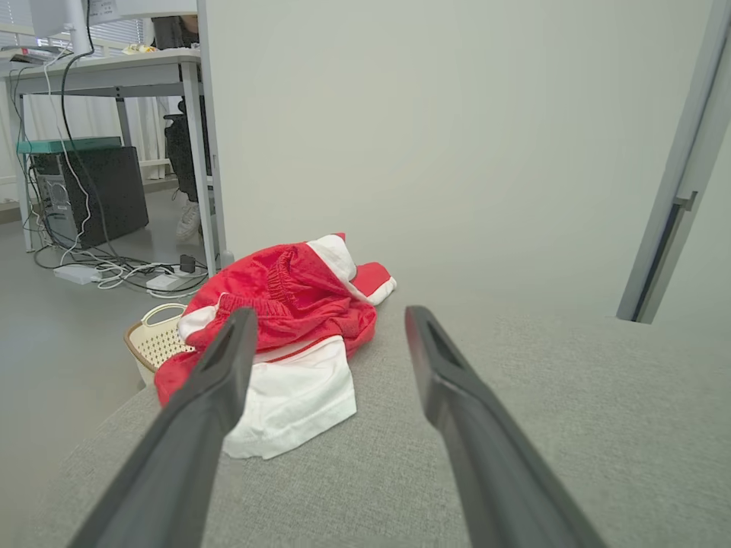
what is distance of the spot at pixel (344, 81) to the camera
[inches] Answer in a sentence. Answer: From the lens, the spot at pixel (344, 81) is about 31.8 inches away.
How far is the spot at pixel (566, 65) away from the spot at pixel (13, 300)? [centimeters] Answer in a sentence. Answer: The spot at pixel (566, 65) and the spot at pixel (13, 300) are 190.7 centimeters apart.
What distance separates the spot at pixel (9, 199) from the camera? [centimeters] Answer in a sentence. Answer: In camera coordinates, the spot at pixel (9, 199) has a depth of 230.5 centimeters.
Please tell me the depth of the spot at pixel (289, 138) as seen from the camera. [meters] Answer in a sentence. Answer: Seen from the camera, the spot at pixel (289, 138) lies at a depth of 0.888 meters.
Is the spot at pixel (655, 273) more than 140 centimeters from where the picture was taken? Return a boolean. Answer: false
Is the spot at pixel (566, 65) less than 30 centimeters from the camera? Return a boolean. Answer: false
